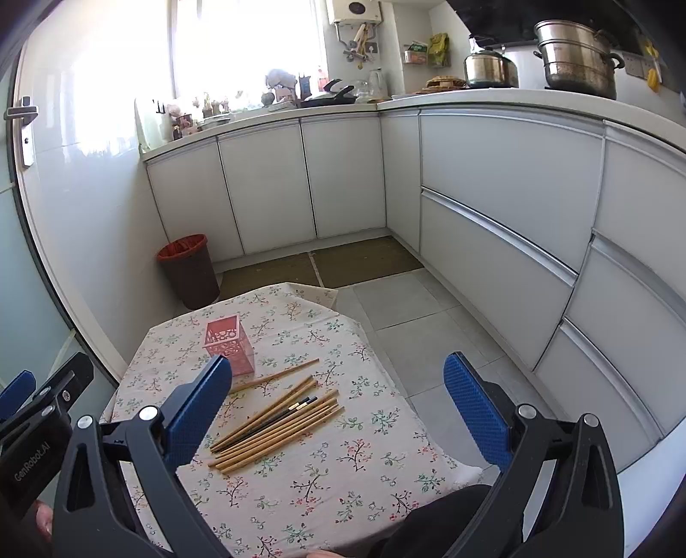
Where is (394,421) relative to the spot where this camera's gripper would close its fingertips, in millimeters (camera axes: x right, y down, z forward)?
(88, 183, 247)

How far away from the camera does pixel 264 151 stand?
1095mm

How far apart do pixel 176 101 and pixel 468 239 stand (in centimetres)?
187.2

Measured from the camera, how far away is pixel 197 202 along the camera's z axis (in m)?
1.132

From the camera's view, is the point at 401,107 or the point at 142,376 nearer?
the point at 142,376

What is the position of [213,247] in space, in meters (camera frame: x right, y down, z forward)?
(-0.663, -0.193, 1.282)

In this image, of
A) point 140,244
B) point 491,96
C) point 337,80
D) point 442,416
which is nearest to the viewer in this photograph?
point 491,96

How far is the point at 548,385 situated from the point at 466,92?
2.683ft

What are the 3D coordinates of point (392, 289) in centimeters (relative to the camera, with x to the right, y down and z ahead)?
(23.1, 2.5, 110.9)

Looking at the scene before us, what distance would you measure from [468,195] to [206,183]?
1127mm

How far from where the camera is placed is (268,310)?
2.130 feet

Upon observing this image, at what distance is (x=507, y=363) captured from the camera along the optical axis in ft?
2.301

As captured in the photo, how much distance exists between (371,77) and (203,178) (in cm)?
123.3

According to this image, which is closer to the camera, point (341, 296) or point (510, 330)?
point (510, 330)

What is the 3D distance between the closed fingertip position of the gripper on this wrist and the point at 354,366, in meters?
0.377

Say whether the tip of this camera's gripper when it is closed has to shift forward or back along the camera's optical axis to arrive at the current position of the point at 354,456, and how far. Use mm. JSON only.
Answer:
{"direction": "forward", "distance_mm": 206}

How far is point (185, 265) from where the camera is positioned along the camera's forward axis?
100.6 centimetres

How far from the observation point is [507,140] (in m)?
0.480

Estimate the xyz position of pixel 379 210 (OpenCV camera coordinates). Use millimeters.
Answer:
(226, -404, 1410)

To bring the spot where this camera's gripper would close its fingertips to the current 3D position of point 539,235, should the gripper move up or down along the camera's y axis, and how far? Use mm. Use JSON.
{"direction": "up", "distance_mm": 150}

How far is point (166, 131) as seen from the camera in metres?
1.160

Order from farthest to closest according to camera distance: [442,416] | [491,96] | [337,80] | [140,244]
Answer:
1. [337,80]
2. [140,244]
3. [442,416]
4. [491,96]

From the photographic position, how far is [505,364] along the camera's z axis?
0.703 meters

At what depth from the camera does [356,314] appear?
1.005 m

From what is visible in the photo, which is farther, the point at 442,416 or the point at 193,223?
the point at 193,223

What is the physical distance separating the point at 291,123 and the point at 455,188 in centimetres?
79.5

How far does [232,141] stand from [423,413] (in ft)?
4.280
